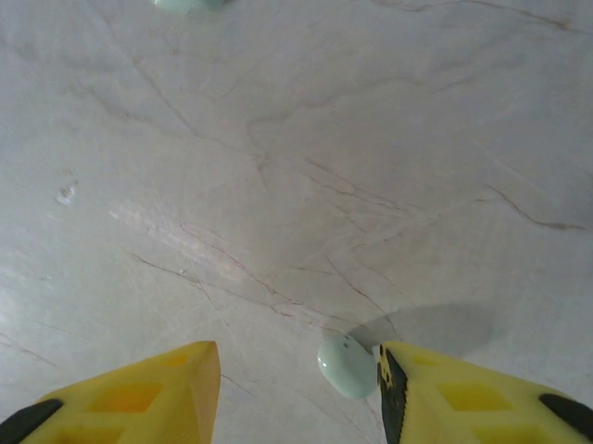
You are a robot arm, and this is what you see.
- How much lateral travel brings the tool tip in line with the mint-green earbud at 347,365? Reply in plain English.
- With respect to the gripper tips, the lateral displacement of the mint-green earbud at 347,365 is 1.7 cm to the right.
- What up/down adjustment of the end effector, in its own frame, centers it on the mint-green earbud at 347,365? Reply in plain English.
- In the end effector's frame, the vertical correction needed to align with the mint-green earbud at 347,365 is 2.2 cm down.
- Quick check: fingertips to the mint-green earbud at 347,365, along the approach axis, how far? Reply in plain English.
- Depth-wise, along the approach, the mint-green earbud at 347,365 lies in front of the fingers by 1.8 cm.
